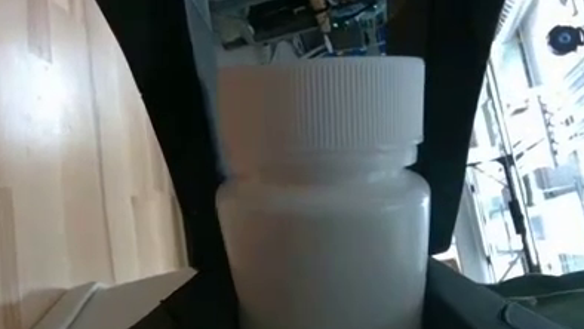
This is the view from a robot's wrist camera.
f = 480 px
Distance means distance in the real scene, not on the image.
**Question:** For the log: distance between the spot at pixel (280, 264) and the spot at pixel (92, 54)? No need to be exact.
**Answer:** Somewhere around 37cm.

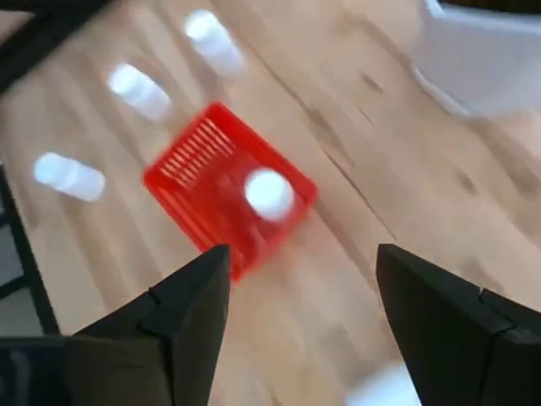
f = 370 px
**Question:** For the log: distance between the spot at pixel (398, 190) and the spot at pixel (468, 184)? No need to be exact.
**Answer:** Somewhere around 6cm.

